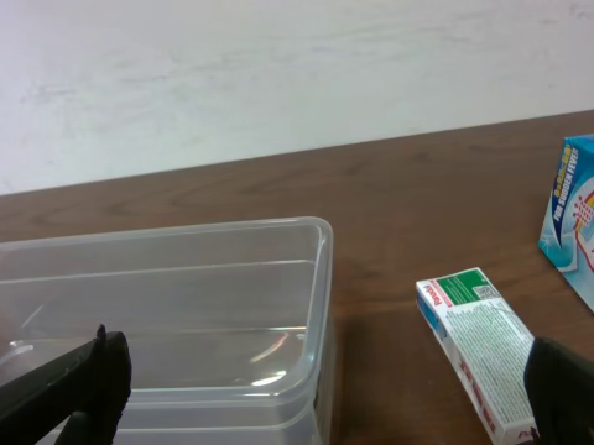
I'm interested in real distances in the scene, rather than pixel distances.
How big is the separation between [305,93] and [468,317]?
0.39m

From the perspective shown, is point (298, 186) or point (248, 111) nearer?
point (298, 186)

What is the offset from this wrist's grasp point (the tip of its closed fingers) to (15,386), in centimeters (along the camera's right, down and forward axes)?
(-5.4, -0.7, -2.4)

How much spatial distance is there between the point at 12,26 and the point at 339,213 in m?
0.48

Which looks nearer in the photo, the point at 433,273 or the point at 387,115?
the point at 433,273

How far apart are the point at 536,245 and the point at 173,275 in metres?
0.30

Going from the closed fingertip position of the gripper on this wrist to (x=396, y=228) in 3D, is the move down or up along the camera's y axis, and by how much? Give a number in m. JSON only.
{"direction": "up", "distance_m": 0.029}

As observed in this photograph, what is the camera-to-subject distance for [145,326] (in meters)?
0.34

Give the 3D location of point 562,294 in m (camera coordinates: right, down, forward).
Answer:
(0.203, 0.055, 0.290)

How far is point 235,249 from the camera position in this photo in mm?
283

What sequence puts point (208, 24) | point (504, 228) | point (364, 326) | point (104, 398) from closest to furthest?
point (104, 398)
point (364, 326)
point (504, 228)
point (208, 24)

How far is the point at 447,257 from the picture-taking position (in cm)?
35.1

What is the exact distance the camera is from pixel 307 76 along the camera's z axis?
53.0 centimetres

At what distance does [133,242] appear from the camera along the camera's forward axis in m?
0.29

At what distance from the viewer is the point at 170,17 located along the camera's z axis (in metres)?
0.51

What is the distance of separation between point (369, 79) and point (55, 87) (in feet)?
1.42

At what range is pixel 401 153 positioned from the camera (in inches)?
21.24

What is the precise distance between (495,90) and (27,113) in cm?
66.2

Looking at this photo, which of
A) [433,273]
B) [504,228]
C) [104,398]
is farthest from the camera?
[504,228]

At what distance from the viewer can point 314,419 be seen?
0.19 m

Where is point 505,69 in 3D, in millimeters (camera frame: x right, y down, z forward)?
(279, -205, 513)

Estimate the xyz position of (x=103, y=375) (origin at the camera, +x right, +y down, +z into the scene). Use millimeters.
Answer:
(-41, 33, 88)

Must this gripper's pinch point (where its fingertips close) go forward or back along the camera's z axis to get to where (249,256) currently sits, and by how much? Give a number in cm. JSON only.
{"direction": "forward", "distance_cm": 19.1}

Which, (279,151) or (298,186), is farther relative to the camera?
(279,151)

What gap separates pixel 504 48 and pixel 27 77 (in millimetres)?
639

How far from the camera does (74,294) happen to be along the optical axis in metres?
0.33

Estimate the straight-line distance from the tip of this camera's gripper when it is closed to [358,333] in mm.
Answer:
216
